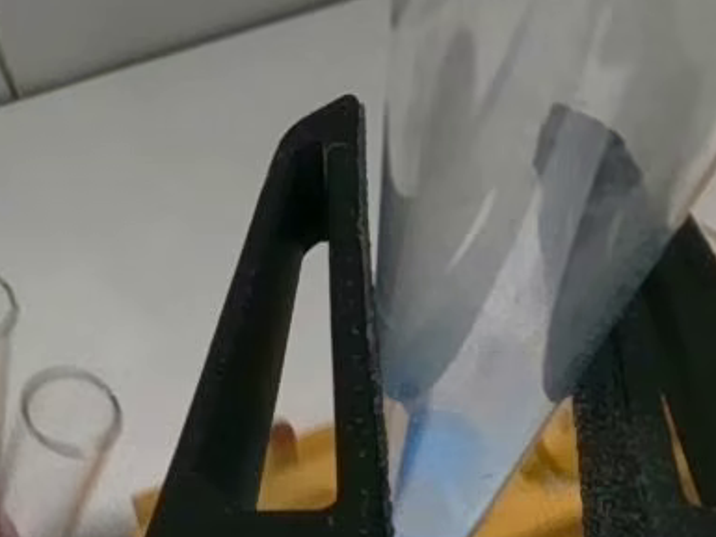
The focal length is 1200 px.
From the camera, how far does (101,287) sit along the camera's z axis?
15.82 inches

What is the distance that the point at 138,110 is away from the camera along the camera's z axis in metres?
0.431

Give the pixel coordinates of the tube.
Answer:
(523, 264)

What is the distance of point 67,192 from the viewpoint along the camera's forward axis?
417 mm

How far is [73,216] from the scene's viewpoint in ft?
1.354

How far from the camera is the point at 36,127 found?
1.406ft

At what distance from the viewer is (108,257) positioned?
0.406 metres

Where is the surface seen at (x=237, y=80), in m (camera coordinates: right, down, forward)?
(-0.044, -0.069, 0.436)

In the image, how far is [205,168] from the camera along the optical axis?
420 millimetres

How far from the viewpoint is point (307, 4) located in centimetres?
44.5

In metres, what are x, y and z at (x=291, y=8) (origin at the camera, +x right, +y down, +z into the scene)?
(-0.025, -0.098, 0.443)
